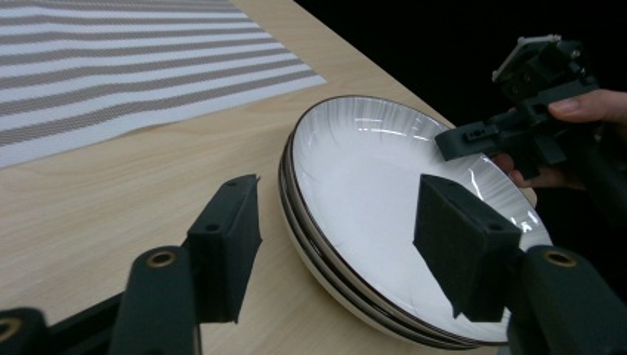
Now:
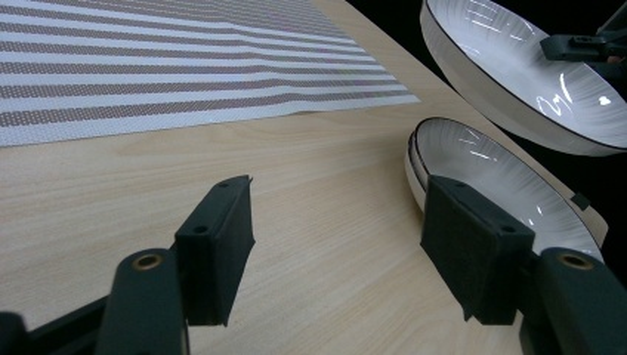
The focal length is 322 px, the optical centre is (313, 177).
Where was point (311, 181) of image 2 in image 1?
[133, 238]
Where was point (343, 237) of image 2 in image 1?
hidden
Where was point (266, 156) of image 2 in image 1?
[59, 213]
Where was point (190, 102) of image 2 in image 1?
out of view
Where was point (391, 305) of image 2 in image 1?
out of view
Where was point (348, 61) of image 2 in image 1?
[231, 42]
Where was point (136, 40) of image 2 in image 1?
out of view
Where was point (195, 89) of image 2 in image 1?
out of view
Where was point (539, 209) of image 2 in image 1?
hidden
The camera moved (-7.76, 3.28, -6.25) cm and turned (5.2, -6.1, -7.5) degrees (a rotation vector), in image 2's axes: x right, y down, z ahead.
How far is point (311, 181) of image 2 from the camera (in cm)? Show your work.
In image 1: (133, 238)
Lens distortion: small
Corrected for the turn = (133, 238) rotated by (-5.2, 6.1, 7.5) degrees = (165, 244)
Parallax in x = 165 - 311 = -146 px
Pixels from centre = 165 - 313 = -148 px
Depth = (focal length * move right - pixels from centre * move ahead) / parallax = (322 * (-7.76) - (-148) * (-6.25)) / (-146) = (-2498.72 - 925) / (-146) = -3423.72 / (-146) = 23.5 cm
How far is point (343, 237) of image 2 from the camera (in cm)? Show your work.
In image 1: hidden, so can't triangulate
Estimated depth ≈ 21.0 cm
